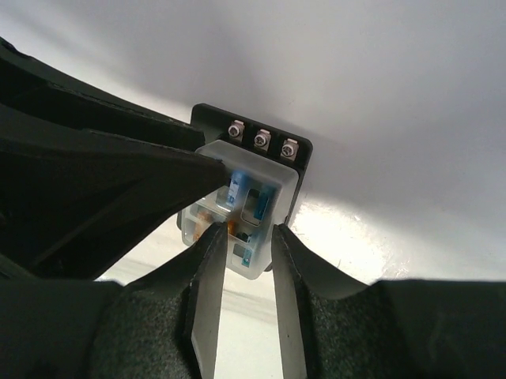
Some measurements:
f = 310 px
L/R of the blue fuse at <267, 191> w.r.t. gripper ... Right
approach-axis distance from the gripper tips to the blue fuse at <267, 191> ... 0.010 m
